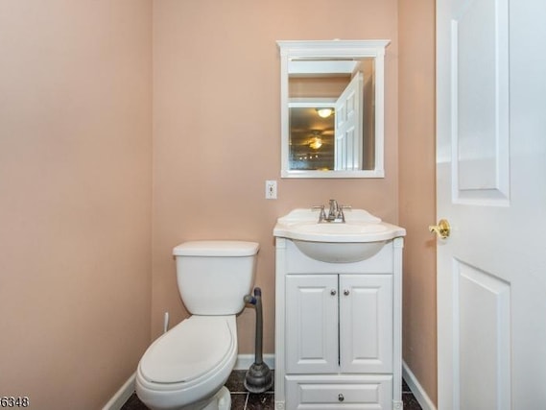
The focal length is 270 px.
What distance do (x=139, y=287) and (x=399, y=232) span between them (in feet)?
4.72

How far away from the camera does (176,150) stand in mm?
1712

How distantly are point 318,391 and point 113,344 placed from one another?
3.31 feet

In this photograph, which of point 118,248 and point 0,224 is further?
point 118,248

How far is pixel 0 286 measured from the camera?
85 cm

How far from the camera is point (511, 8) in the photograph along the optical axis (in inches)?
22.1

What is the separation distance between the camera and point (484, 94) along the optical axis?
2.13 ft

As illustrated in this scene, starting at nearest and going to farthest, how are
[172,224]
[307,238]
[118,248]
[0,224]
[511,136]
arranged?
[511,136] < [0,224] < [307,238] < [118,248] < [172,224]

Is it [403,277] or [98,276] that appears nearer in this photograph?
[98,276]

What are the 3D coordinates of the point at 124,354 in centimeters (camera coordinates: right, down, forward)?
(-77, 78, 145)

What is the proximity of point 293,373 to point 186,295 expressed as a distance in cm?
67

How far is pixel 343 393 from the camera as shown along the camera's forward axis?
4.13ft

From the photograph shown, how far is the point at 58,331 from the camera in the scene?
1.04 m

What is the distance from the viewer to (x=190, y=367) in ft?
3.46

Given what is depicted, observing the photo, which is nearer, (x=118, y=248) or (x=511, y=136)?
(x=511, y=136)

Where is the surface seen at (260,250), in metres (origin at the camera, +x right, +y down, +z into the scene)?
(-0.07, 0.28, 1.69)

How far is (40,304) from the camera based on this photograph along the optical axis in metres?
0.98

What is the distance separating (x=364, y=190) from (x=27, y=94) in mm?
1572

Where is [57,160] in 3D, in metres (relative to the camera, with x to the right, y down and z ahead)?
(-0.79, -0.16, 1.04)

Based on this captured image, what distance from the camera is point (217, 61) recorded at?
5.52ft

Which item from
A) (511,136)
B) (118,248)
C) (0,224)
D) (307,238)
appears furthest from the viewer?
(118,248)

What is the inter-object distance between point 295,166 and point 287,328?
907 mm

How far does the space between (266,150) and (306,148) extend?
0.81ft
